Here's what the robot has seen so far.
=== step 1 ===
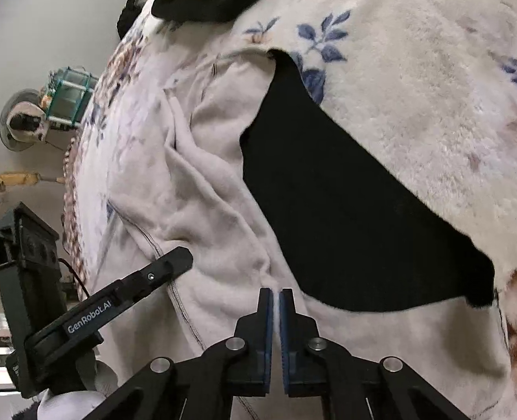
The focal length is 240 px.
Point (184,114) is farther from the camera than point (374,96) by 10.3 cm.
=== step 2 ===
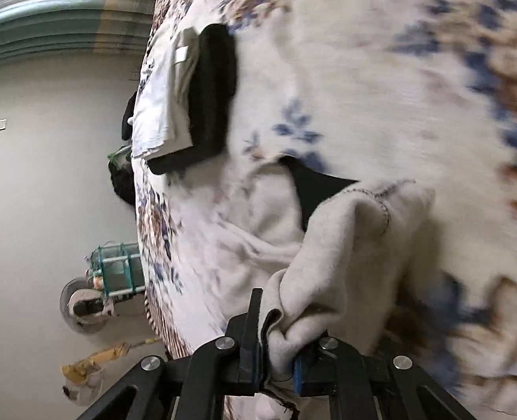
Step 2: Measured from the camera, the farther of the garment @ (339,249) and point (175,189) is point (175,189).
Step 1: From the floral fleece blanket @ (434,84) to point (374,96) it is 5.0 cm.
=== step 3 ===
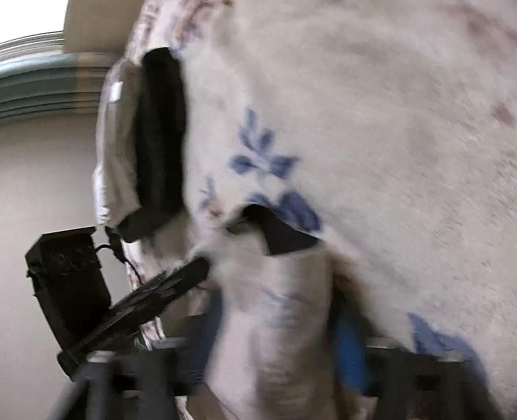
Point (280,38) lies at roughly 15.8 cm from the camera.
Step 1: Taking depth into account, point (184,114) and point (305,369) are 26.3 cm apart.
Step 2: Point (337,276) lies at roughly 8.3 cm from the camera.
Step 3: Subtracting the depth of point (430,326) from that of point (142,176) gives 19.6 cm.
